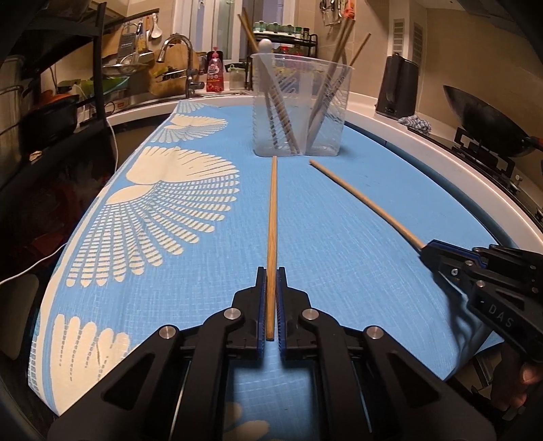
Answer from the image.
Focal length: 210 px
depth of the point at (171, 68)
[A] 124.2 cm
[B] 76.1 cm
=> B
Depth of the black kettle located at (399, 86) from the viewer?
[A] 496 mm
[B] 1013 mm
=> A
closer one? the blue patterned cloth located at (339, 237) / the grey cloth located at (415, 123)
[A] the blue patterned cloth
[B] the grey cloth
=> A
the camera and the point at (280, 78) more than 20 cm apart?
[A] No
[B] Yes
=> B
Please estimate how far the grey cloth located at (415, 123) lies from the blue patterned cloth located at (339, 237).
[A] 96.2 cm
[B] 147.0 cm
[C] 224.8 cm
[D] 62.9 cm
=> D
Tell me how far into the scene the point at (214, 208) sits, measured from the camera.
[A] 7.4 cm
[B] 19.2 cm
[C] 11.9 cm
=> B
